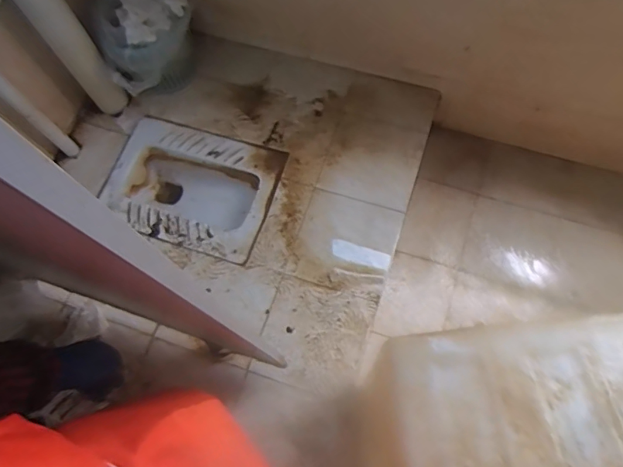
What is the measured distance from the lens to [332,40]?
161.0 centimetres

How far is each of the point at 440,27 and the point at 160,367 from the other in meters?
1.334

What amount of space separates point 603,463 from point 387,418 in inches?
15.45

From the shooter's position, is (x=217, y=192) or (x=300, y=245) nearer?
(x=300, y=245)

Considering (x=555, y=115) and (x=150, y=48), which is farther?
(x=555, y=115)

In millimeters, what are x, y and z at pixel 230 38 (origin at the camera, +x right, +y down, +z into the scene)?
(-288, -691, 1650)

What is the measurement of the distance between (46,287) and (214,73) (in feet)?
2.892

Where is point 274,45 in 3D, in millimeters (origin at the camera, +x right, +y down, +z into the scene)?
(-132, -667, 1651)

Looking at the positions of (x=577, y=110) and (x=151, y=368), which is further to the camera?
(x=577, y=110)

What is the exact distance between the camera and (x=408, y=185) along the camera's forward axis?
1511mm

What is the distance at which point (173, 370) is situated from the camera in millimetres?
1369

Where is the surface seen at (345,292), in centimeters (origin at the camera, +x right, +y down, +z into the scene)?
(10.1, 17.7, 139.6)

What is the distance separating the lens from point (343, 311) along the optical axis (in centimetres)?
137.7

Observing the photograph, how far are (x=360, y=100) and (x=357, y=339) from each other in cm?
82.5

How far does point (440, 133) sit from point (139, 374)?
4.454 ft

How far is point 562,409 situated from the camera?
2.378ft

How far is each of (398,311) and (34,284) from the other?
3.830ft

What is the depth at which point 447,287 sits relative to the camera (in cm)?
161.6

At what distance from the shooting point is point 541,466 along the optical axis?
2.229 ft

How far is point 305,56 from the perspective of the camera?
5.449ft

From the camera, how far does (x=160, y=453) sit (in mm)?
495
